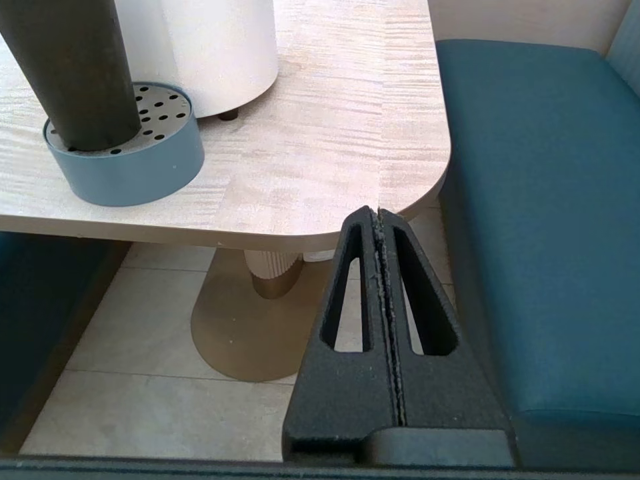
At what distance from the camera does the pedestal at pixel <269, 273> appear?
About 107.1 cm
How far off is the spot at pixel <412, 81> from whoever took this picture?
About 44.8 cm
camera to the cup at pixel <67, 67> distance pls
About 29.5 cm
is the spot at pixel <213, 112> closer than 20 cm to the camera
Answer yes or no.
No
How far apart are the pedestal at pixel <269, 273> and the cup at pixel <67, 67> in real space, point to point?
About 80.4 cm
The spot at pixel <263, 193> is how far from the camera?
About 34.7 cm
